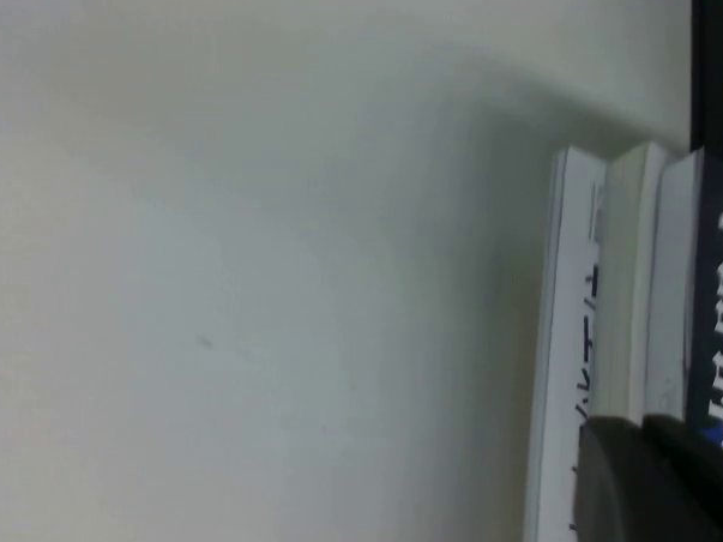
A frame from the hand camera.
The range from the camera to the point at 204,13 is 30.9 cm.
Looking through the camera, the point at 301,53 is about 32.4 cm away.
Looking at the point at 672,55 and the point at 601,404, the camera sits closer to the point at 601,404.
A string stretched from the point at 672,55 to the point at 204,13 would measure 27.6 cm.
